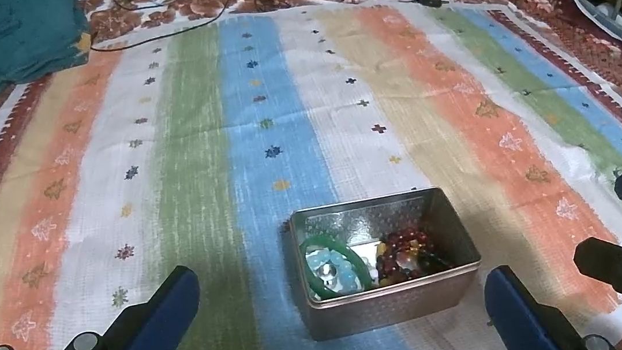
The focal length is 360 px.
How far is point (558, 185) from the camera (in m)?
0.420
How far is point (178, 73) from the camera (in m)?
0.565
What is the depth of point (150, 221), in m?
0.347
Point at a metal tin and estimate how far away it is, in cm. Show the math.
Position in the image: (359, 222)
Edge pixels: (371, 198), (395, 323)
Span in the image = √((395 - 371)² + (323 - 198)²) = 127 px
True span ≈ 11.2 cm
Depth = focal length · true span / span in the image = 360 · 11.2 / 127 = 31.7 cm
